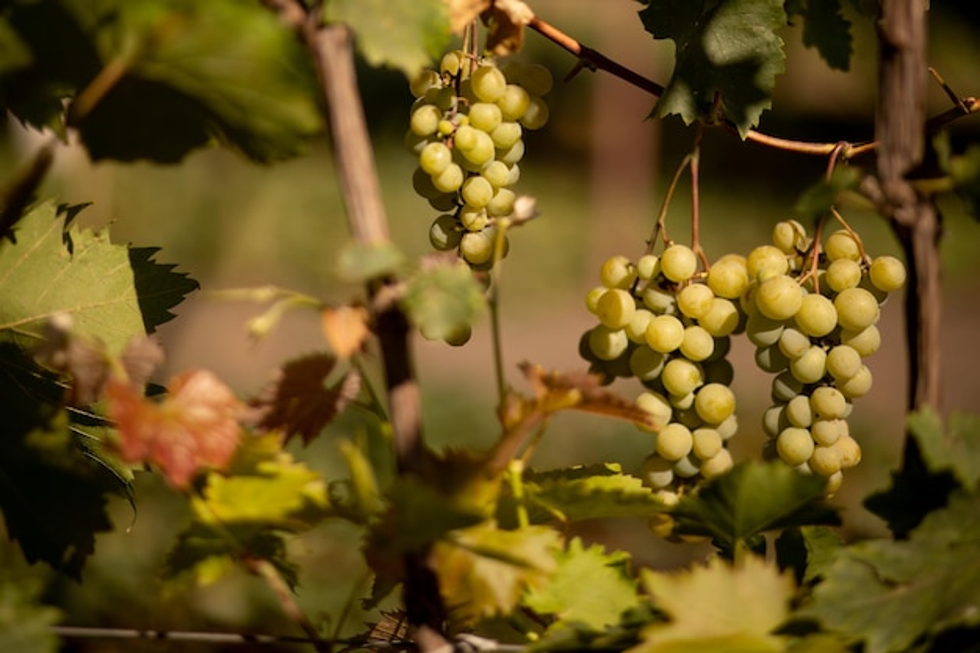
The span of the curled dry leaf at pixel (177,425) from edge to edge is 42 millimetres.
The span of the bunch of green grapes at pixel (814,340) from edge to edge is 58 millimetres.
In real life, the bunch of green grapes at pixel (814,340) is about 115 millimetres long.
